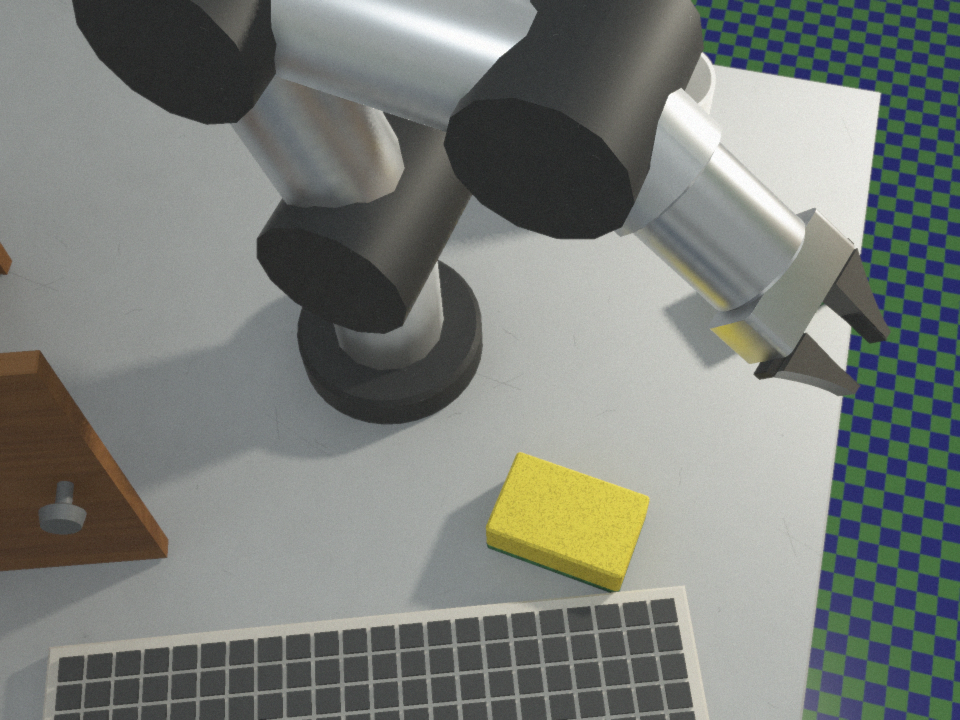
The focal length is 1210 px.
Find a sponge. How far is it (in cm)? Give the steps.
Location: (567, 522)
Opposite edges: (498, 498), (635, 546)
Size in pixels = sqrt((635 - 498)**2 + (546 - 498)**2) = 145 px
Physical size ~ 10.0 cm
Depth = focal length * physical size / size in pixels = 1210 * 10.0 / 145 = 83.4 cm
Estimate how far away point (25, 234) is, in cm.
100.7
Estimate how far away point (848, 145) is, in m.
1.029
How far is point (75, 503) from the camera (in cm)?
76.6
